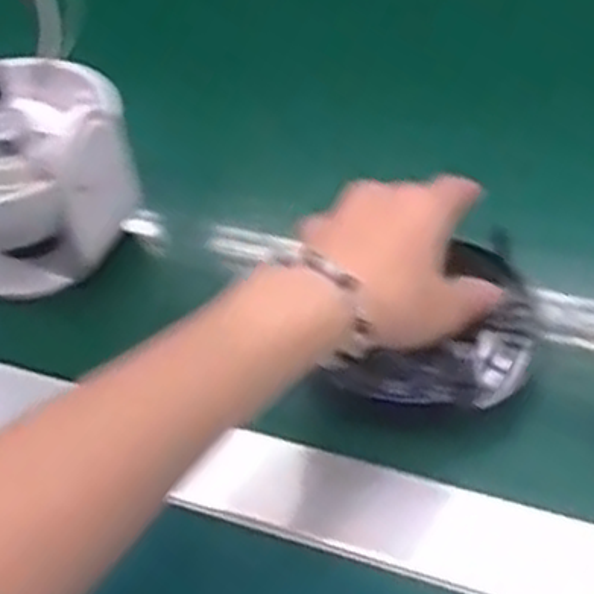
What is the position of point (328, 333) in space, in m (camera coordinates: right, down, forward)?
(0.011, 0.012, 0.376)

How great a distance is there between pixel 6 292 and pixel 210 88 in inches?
18.51

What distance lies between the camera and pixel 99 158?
1.555ft

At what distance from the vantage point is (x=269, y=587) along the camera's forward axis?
41.9 cm

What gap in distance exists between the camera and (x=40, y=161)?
0.453 metres

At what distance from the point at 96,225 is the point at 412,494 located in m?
0.194

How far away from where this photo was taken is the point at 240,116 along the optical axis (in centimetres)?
97.1

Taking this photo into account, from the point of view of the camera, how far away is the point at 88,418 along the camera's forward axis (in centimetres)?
33.2

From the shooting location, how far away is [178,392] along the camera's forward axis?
34.6 centimetres

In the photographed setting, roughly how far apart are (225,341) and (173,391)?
2.5 cm

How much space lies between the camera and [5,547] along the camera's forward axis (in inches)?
12.18

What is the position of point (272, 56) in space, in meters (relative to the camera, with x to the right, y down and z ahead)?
(-0.022, -0.223, 0.943)

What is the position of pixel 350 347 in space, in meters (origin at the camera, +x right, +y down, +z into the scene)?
(0.019, 0.017, 0.383)

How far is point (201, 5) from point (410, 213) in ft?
1.683

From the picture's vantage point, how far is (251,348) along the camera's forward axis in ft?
1.176

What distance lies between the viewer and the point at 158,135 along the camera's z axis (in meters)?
0.945

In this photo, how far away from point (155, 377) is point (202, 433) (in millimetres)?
26

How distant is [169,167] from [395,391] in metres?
0.587
